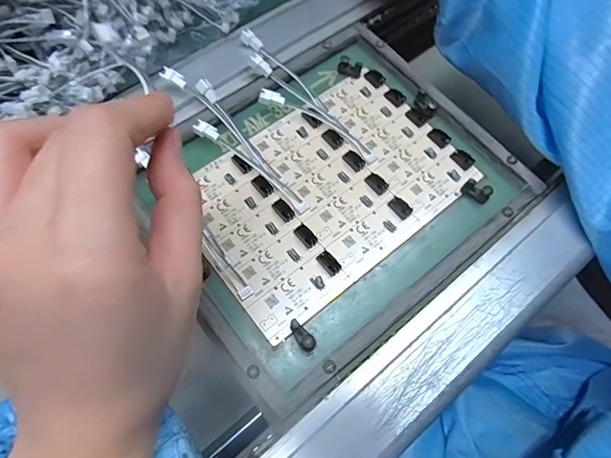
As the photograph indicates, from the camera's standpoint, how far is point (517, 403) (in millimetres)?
443

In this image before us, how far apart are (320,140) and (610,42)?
193mm

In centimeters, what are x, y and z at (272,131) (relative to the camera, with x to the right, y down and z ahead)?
(-2.5, -7.4, 30.6)

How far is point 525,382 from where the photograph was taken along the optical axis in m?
0.455

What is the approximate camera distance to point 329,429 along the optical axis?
0.731 ft

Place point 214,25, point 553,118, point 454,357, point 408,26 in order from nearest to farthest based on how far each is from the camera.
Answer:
1. point 454,357
2. point 553,118
3. point 214,25
4. point 408,26

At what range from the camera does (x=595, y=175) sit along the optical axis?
0.261 metres

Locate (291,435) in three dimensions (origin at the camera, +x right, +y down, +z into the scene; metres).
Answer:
(-0.008, 0.116, 0.225)

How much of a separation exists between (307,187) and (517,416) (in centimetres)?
35.3

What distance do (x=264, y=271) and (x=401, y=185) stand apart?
117 mm

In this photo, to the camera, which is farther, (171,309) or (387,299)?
(387,299)

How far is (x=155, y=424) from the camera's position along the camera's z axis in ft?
0.524

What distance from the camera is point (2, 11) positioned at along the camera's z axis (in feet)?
0.890

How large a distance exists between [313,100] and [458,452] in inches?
14.60

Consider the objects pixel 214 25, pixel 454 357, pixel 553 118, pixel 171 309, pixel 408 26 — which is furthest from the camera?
pixel 408 26

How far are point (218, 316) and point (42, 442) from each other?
113mm

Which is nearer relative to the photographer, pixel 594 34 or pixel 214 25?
pixel 594 34

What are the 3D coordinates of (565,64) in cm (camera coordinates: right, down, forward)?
(16.9, -10.7, 26.1)

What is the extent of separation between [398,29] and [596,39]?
0.207 meters

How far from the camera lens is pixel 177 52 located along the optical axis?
0.314 m

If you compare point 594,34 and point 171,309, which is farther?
point 594,34

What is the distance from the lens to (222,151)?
11.69 inches

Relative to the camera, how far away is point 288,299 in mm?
258
